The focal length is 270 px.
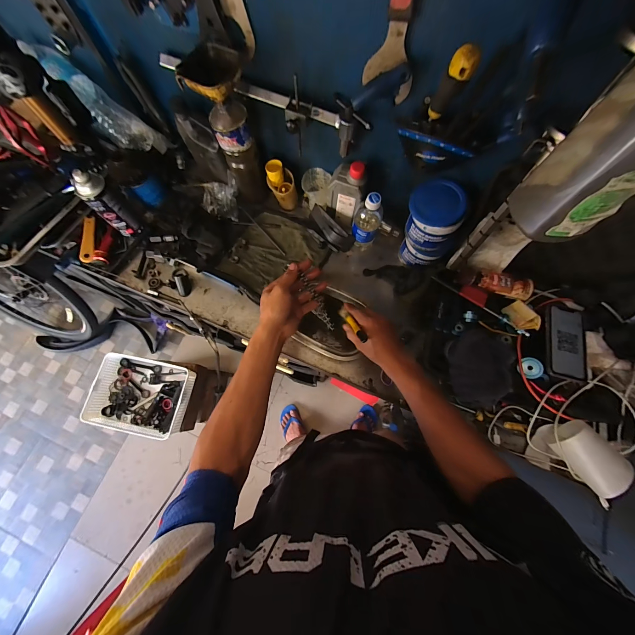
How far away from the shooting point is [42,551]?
1.24 m

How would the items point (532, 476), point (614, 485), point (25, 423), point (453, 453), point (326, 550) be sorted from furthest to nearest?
point (25, 423)
point (532, 476)
point (614, 485)
point (453, 453)
point (326, 550)

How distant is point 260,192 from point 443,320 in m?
0.54

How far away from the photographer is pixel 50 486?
1.32m

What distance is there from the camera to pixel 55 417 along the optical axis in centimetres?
144.9

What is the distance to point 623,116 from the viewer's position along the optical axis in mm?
191

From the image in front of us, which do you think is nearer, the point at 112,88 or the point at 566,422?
the point at 566,422

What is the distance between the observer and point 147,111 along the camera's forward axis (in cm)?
67.5

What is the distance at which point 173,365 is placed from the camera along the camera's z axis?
106.3 centimetres

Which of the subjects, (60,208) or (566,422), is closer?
(566,422)

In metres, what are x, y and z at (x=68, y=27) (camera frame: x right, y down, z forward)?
(-0.517, -0.601, 0.565)

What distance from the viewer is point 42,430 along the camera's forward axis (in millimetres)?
1427

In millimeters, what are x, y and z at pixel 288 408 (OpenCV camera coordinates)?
(-149, 465, 1389)

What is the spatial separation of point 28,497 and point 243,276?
1672 mm

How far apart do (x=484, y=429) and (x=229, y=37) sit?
86.0 cm

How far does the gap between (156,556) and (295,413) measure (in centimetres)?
116.8

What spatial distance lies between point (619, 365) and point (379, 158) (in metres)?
0.61

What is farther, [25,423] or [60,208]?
[25,423]

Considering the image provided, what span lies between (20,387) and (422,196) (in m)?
2.14

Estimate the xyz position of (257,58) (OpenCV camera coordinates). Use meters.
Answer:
(-0.106, -0.455, 0.479)

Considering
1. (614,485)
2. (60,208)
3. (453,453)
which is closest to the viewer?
(453,453)

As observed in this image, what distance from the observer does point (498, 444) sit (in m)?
0.56

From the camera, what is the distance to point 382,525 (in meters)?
0.26
